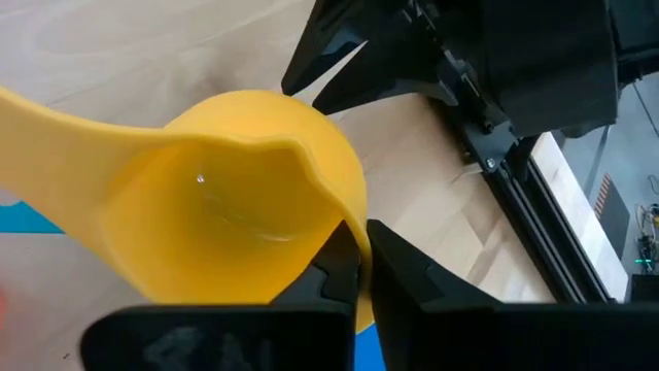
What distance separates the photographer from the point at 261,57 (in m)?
0.24

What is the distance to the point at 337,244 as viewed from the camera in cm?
8.7

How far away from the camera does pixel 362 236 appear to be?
0.09 m

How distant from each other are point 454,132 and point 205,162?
0.949 ft

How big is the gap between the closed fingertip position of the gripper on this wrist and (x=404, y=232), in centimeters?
18.5

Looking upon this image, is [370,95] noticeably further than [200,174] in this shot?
Yes

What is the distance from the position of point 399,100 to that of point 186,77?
0.19 metres

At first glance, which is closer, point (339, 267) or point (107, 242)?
point (339, 267)

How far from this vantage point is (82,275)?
0.16m

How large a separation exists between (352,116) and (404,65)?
0.342ft

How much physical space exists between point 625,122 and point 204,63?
14.958ft

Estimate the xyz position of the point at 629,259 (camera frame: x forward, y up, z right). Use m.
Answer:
(2.813, -0.629, 2.558)

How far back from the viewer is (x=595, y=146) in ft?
9.48

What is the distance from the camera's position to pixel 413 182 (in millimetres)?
303

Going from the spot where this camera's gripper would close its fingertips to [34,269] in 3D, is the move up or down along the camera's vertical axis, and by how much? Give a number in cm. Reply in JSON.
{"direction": "down", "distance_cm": 2.1}

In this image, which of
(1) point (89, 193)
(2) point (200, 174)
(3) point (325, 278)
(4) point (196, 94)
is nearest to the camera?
(3) point (325, 278)

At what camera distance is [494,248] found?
350 millimetres

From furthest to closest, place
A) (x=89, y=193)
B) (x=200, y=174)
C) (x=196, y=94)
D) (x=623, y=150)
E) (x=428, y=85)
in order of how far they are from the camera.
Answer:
1. (x=623, y=150)
2. (x=196, y=94)
3. (x=428, y=85)
4. (x=200, y=174)
5. (x=89, y=193)

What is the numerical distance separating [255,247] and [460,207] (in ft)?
0.83

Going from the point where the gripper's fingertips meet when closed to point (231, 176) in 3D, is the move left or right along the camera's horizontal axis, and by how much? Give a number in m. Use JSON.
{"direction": "left", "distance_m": 0.049}

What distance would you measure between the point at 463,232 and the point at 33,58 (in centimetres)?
34.3

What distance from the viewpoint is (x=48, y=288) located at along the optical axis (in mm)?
156

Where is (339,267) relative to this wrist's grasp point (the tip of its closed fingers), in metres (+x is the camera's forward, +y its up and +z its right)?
(-0.035, 0.000, -0.008)

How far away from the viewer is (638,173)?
334.6 centimetres

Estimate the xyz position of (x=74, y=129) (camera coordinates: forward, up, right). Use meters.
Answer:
(0.086, 0.014, -0.066)

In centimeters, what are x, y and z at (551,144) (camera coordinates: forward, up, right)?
(46.9, 5.7, 31.5)

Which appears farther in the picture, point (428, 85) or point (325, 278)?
point (428, 85)
